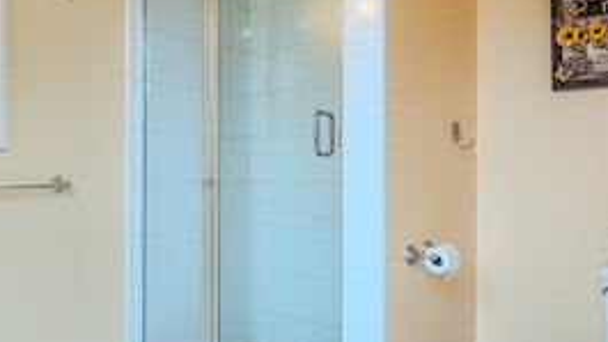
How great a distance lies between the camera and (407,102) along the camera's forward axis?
212 cm

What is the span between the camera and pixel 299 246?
9.16ft

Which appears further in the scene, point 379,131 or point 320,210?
point 320,210

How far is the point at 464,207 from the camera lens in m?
2.63

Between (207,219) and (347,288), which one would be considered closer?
(347,288)

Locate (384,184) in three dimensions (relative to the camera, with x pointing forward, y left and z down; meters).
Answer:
(1.98, -0.24, 0.04)

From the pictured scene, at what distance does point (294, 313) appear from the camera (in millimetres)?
2784

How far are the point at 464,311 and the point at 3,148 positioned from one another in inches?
77.3

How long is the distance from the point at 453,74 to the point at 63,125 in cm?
158

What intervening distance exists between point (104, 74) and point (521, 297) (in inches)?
78.4

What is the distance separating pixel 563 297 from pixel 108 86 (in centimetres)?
206

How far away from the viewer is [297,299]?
9.13 ft

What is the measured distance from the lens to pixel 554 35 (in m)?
2.56

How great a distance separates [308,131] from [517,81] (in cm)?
88

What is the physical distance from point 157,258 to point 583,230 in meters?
1.76

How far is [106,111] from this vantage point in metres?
2.54

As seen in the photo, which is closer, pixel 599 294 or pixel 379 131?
pixel 379 131

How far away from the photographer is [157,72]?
267cm

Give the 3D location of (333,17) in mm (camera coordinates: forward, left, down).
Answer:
(2535, -105, -635)

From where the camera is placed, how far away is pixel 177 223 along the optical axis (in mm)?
2740

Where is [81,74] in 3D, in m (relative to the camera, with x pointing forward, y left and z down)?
(2.41, 0.94, -0.40)
